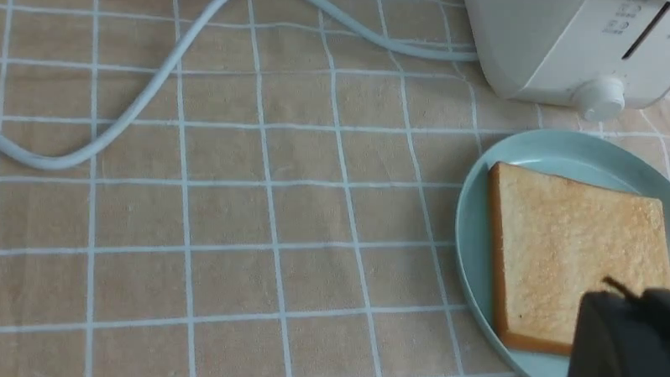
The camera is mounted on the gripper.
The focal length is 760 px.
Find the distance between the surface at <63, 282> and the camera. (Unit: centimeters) 37.5 centimeters
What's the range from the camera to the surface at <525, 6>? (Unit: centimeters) 45.0 centimeters
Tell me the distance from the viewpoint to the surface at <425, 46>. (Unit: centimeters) 51.6 centimeters
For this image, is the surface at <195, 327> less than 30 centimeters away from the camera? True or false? false
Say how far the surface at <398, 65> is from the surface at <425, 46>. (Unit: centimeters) 2.5 centimeters
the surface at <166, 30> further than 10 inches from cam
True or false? true
